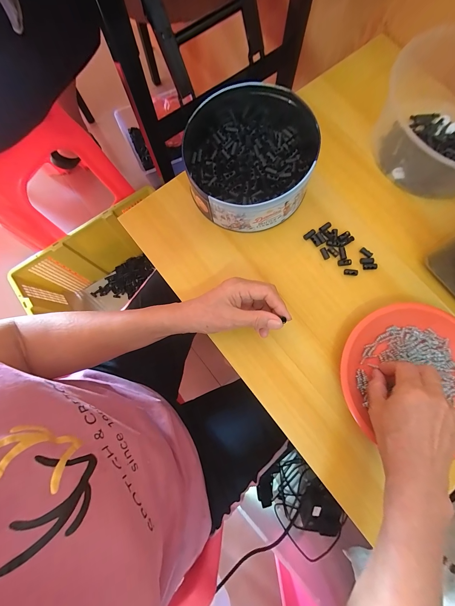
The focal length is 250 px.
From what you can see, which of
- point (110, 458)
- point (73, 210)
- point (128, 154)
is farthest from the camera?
point (128, 154)

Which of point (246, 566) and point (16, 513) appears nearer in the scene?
point (16, 513)

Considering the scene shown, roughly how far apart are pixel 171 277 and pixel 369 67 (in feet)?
1.63

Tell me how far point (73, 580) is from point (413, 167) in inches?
23.21

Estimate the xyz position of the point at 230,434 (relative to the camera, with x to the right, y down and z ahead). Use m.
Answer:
(0.005, 0.245, 0.460)

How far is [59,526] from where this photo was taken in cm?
15.7

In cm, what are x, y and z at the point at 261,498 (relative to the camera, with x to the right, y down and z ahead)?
(7.4, 42.8, 54.0)

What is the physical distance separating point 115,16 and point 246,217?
1.431ft

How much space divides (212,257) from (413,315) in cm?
29.9

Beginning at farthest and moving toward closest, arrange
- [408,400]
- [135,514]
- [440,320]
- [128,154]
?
[128,154]
[440,320]
[408,400]
[135,514]

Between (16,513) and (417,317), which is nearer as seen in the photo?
(16,513)

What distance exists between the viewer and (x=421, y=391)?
26.2cm

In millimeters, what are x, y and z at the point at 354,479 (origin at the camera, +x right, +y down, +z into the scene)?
(170, 236, 329)

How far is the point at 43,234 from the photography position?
0.69m

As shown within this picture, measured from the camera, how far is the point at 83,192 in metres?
1.07

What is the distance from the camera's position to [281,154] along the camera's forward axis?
0.38 m

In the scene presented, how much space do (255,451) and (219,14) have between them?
0.76 metres

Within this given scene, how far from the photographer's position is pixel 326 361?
0.35 meters

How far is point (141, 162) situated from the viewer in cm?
96.9

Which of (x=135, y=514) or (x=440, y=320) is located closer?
(x=135, y=514)

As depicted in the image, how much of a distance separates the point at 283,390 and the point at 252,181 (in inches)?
11.96

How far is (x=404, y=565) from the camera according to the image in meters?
0.21

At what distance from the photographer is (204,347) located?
3.018ft
